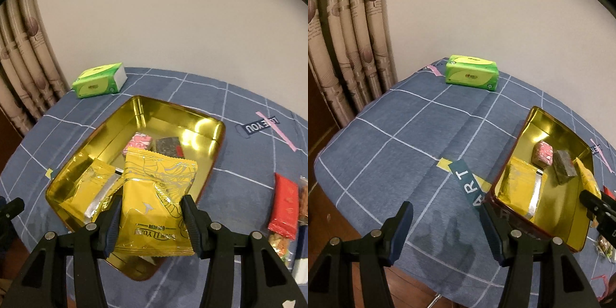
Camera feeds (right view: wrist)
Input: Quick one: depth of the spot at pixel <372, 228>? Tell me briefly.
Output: In this image, the depth of the spot at pixel <372, 228> is roughly 15.3 cm.
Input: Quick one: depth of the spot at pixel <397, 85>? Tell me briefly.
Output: In this image, the depth of the spot at pixel <397, 85> is roughly 34.7 cm.
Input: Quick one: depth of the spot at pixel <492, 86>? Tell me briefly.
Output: In this image, the depth of the spot at pixel <492, 86> is roughly 35.6 cm.
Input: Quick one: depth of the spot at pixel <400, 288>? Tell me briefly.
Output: In this image, the depth of the spot at pixel <400, 288> is roughly 43.1 cm.
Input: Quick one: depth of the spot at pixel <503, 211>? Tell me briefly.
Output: In this image, the depth of the spot at pixel <503, 211> is roughly 15.6 cm.
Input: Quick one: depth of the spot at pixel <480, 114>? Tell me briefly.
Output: In this image, the depth of the spot at pixel <480, 114> is roughly 30.2 cm.
